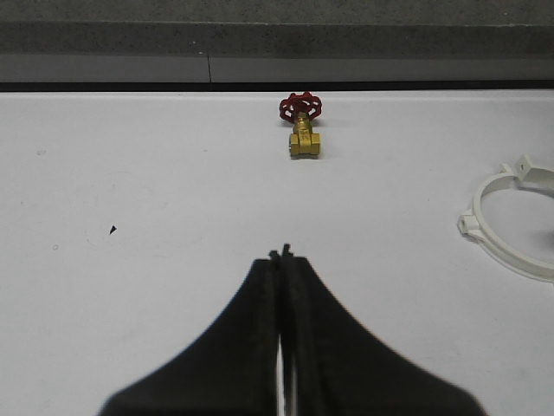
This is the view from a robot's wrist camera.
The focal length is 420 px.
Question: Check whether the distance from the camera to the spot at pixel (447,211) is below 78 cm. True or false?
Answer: true

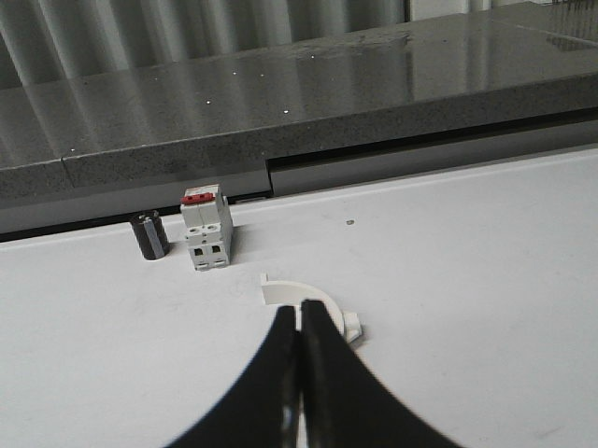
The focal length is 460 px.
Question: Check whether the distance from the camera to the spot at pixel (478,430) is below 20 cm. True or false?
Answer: false

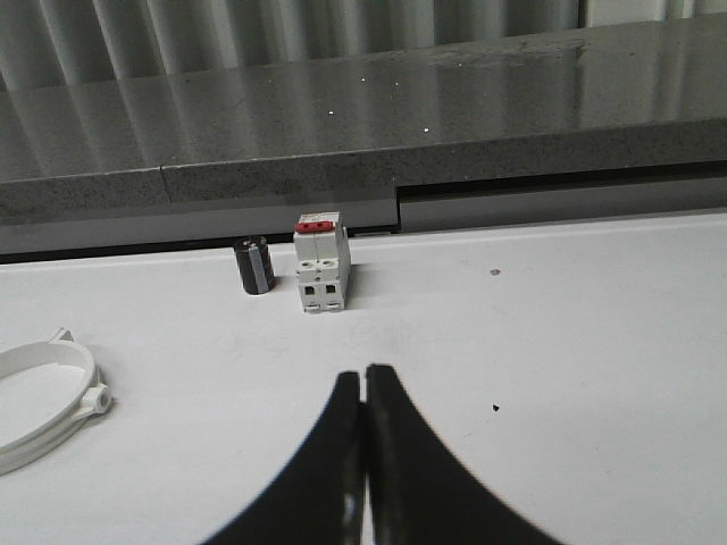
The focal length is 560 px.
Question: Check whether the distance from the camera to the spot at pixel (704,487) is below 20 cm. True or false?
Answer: false

